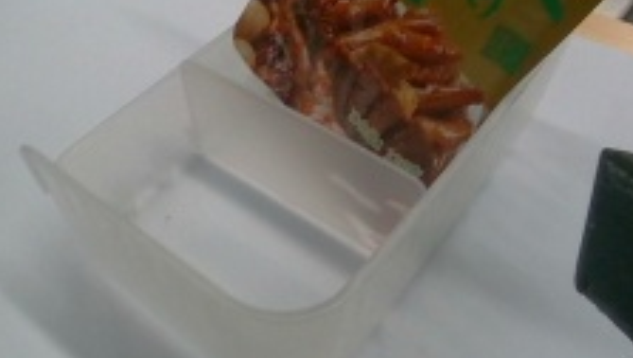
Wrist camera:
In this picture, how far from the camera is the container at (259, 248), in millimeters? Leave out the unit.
290

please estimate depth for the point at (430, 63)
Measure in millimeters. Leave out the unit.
242

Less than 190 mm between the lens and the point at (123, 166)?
No

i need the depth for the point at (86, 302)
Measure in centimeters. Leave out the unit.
26.7

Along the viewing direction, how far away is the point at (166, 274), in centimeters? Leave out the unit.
20.6

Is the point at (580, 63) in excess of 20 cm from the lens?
Yes

